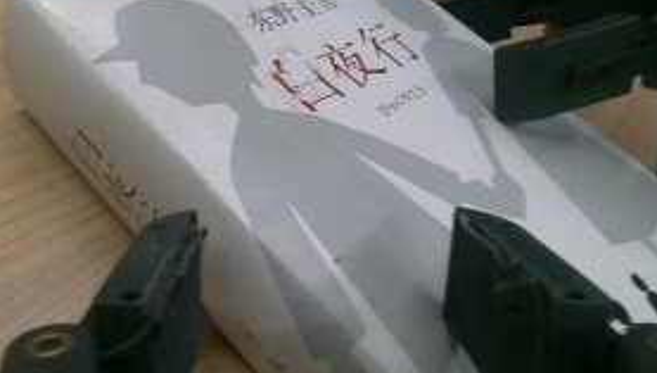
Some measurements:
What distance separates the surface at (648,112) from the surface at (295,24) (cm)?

27.9 cm

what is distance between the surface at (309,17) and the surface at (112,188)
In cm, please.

8.8 cm

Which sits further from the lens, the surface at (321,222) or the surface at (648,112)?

the surface at (648,112)

